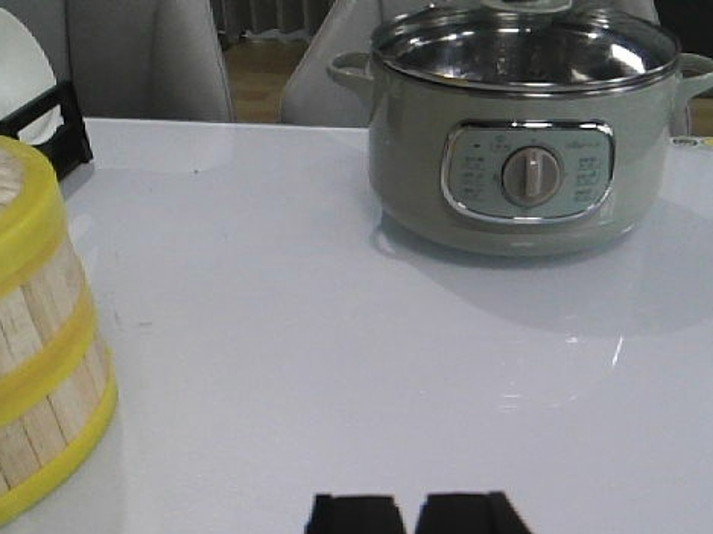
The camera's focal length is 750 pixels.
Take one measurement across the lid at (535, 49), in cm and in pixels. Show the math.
True size ≈ 23.0 cm
Endpoints: (372, 42), (676, 55)
Size in the image = √((676 − 372)² + (55 − 42)²) = 304 px
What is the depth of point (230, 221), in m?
0.651
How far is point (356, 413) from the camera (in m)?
0.447
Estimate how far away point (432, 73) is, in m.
0.517
